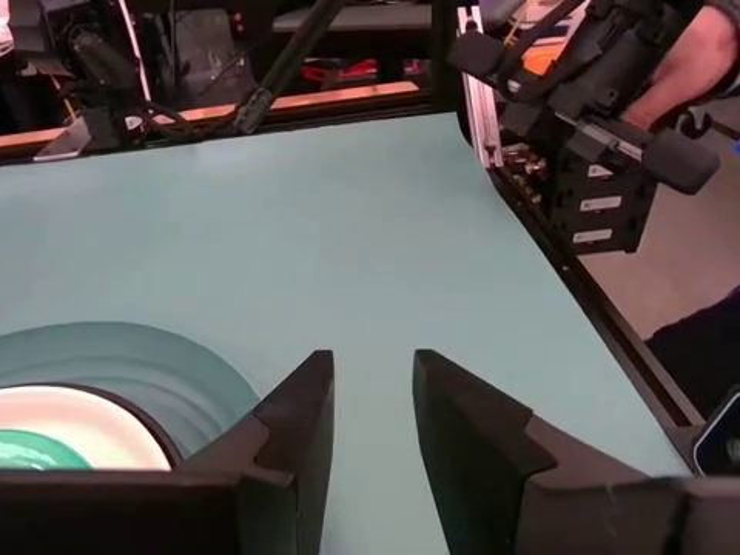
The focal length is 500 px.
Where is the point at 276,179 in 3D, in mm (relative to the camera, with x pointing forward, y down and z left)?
(432, -86, 82)

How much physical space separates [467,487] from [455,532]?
0.011 metres

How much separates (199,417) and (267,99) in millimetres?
369

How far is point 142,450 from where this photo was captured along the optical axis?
18.0 centimetres

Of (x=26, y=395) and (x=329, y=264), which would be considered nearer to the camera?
(x=26, y=395)

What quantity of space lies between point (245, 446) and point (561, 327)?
245mm

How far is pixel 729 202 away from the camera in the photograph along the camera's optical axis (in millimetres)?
1712

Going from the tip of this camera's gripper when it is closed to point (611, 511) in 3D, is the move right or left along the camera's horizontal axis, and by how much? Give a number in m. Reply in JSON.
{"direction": "right", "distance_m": 0.021}

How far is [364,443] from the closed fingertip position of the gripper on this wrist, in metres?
0.126

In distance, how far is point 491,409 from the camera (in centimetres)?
7.8

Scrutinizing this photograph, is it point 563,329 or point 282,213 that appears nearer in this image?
point 563,329

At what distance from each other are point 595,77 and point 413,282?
0.567 ft

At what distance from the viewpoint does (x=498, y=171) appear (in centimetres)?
43.3

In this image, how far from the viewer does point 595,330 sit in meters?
0.275

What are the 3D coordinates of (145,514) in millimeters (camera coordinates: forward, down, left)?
(34, 17, 16)

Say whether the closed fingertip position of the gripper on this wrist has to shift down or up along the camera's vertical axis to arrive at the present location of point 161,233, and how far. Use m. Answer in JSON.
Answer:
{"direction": "up", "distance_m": 0.055}

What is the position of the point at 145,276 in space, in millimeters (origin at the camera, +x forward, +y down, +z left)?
(337, -1, 157)

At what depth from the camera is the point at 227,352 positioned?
0.902 feet

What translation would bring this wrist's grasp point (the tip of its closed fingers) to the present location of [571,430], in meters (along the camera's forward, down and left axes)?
(0.115, 0.047, -0.087)

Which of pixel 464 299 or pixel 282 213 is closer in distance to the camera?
pixel 464 299

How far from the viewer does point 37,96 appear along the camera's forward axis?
6.328 feet

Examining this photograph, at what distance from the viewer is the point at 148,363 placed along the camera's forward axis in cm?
23.2

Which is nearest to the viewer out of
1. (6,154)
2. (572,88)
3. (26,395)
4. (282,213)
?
(26,395)

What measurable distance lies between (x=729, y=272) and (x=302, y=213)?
146.6 cm

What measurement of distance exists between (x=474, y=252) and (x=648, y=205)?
361mm

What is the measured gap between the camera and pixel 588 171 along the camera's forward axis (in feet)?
1.840

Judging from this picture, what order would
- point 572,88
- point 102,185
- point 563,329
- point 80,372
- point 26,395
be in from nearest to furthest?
point 26,395 → point 80,372 → point 563,329 → point 572,88 → point 102,185
